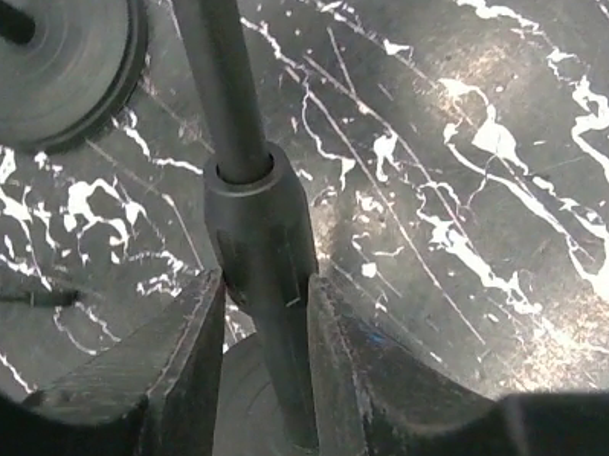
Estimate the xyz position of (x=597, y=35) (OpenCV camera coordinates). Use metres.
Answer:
(0.128, -0.084, 0.265)

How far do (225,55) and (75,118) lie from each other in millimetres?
209

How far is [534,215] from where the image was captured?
26.5 centimetres

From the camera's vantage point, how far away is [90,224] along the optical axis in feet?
0.96

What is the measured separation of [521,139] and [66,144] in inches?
8.50

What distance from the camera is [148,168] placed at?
0.955 ft

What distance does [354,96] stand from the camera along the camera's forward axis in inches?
10.98

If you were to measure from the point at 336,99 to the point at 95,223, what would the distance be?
0.13m

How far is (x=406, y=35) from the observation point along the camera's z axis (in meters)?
0.28

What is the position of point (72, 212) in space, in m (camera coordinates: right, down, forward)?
(-0.117, -0.008, 0.295)

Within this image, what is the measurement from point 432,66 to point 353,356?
21.0 centimetres

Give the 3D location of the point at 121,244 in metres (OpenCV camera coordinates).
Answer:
(-0.090, 0.008, 0.291)

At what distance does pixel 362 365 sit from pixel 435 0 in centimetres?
23.1

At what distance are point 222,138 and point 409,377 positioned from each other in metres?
0.05

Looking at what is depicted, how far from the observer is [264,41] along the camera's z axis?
0.940 feet

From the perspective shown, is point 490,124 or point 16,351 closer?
point 490,124

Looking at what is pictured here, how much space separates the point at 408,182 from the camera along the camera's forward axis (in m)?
0.27

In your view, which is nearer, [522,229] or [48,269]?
[522,229]

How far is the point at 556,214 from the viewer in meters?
0.26

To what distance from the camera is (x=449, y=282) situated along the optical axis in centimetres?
26.8
